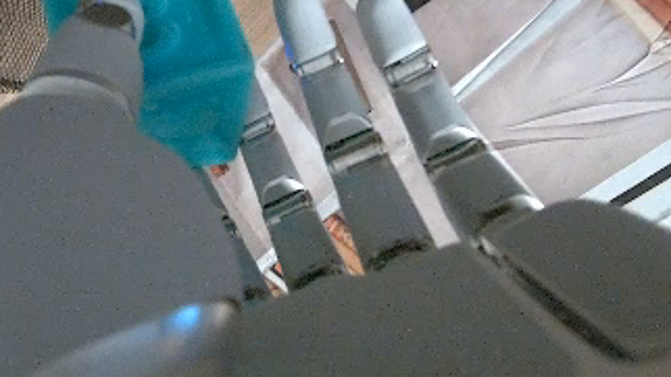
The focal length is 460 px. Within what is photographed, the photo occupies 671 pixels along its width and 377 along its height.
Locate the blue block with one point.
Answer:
(155,13)

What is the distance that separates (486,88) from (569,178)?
0.380 feet

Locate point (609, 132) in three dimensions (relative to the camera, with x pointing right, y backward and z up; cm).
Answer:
(25.6, -52.6, 5.3)

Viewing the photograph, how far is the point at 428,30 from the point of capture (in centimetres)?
55.8

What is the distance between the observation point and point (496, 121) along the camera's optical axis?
553 millimetres

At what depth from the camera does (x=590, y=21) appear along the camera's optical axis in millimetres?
514

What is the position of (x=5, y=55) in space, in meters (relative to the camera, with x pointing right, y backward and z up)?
(-0.231, -0.279, 0.086)

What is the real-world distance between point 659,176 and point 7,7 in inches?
22.64

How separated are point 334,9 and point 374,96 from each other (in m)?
0.114

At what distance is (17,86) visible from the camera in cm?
31.0

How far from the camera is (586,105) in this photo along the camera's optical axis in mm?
527

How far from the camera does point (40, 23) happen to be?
282 mm

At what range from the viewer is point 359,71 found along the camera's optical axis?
590mm

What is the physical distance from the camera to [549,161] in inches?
21.48
